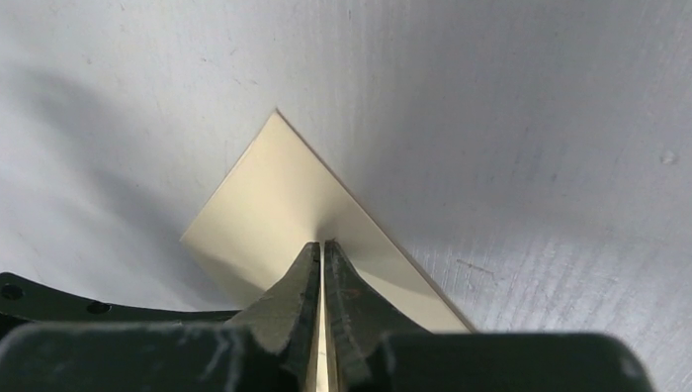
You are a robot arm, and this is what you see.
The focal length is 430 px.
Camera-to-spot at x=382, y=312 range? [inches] 3.3 inches
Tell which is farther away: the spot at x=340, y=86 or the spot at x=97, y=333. the spot at x=340, y=86
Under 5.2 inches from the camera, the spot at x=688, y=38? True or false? true
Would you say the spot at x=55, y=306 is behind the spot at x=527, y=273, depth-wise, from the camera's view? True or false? true
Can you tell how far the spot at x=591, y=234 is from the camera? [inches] 4.2 inches
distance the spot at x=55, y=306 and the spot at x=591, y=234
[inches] 7.8 inches
